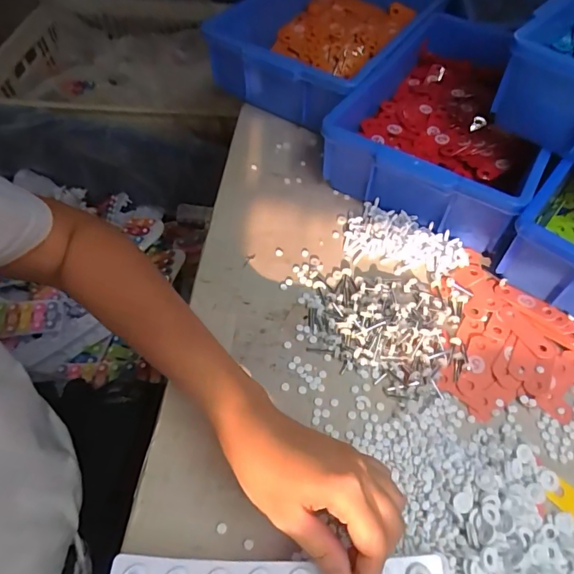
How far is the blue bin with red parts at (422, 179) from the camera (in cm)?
58.9
